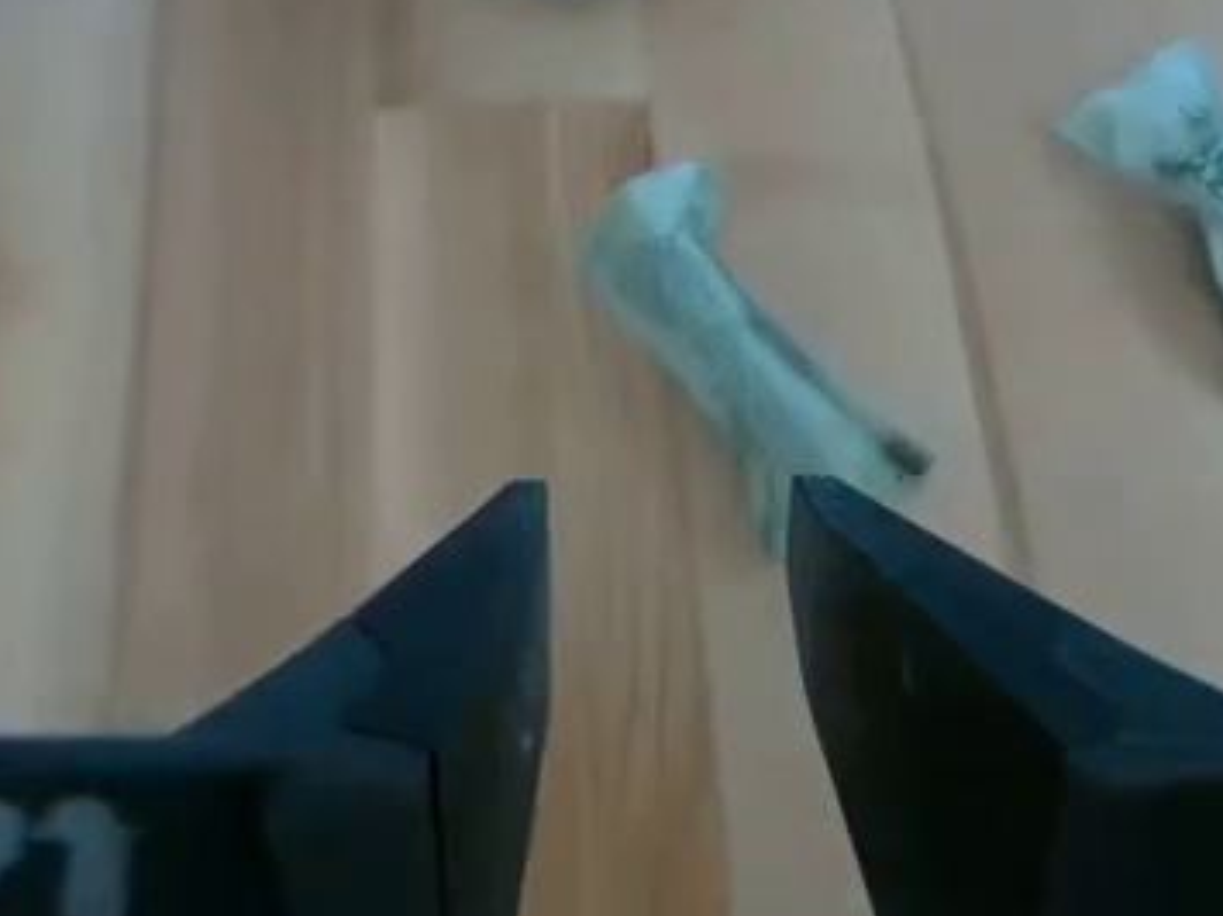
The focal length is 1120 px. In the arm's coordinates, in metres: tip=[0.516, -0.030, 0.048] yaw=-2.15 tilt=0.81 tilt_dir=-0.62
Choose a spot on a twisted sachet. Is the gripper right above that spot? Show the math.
Twisted sachet: pixel (742, 349)
Spot straight below the gripper: (643, 626)
Error right in the image ≈ 0.014 m
Error up in the image ≈ 0.035 m
Image right, in the arm's axes = (cos(yaw), sin(yaw)) = (cos(-2.15), sin(-2.15)) = (-0.547, -0.837)
Image up, in the arm's axes = (-sin(yaw), cos(yaw)) = (0.837, -0.547)
Move = error right * image right + error up * image up = 0.014 * (-0.547, -0.837) + 0.035 * (0.837, -0.547) = (0.022, -0.031) m
Target = tip + move = (0.516, -0.030) + (0.022, -0.031) = (0.538, -0.061) m
Length of the move = sqrt(0.022^2 + (-0.031)^2) = 0.038 m
Lined up (within 0.02 m)? 0.038 >= 0.02, so no
